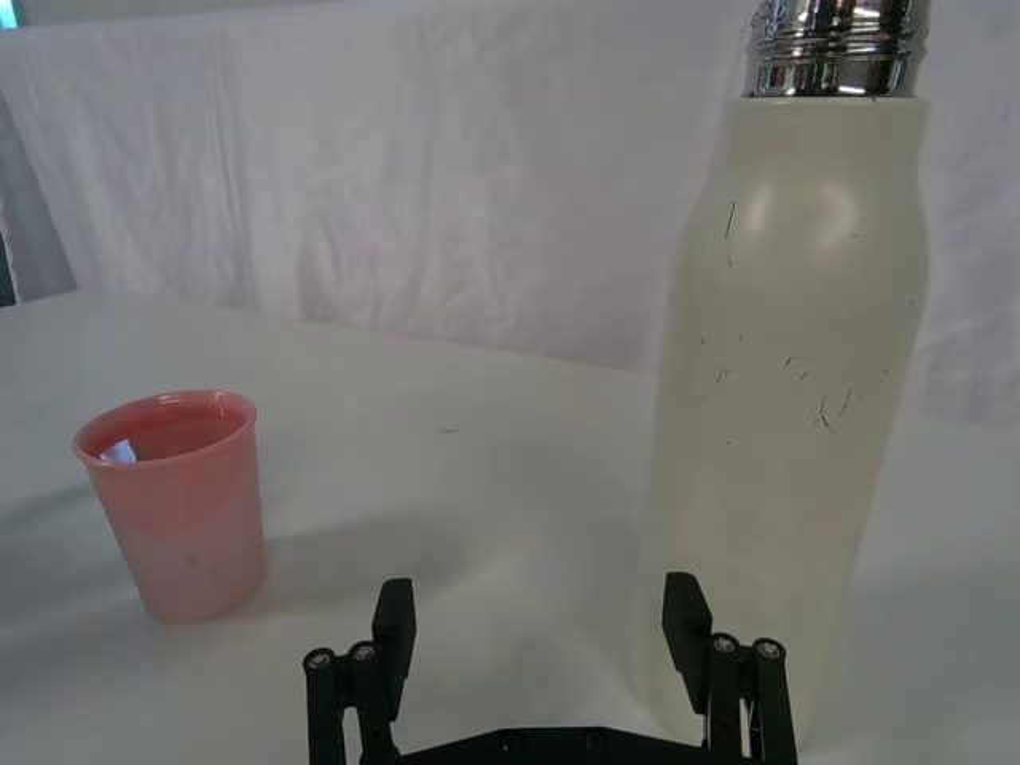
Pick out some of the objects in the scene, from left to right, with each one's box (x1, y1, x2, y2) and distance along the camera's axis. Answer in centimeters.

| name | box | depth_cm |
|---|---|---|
| white fabric curtain | [0, 0, 1020, 422] | 57.8 |
| pink plastic cup | [73, 390, 266, 622] | 23.4 |
| cream metal water bottle | [634, 0, 928, 738] | 14.7 |

